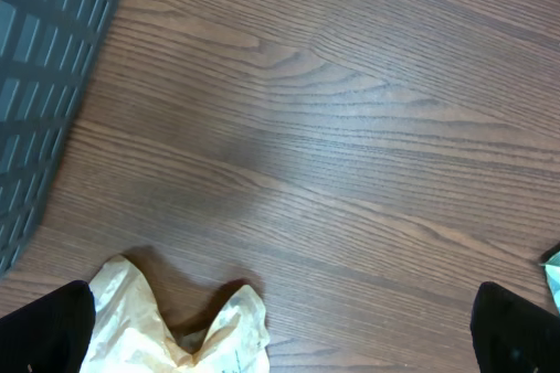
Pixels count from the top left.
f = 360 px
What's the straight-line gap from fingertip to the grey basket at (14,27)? Looks like 7.7 in.
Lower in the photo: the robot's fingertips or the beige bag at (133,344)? In the photo, the beige bag at (133,344) appears lower than the robot's fingertips.
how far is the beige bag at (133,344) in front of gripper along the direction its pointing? The beige bag at (133,344): 5.6 in.
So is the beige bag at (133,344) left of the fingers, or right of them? Left.
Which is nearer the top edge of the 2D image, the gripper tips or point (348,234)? Point (348,234) is nearer the top of the 2D image than the gripper tips.
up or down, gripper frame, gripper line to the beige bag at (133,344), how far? Go 7.8 in down.
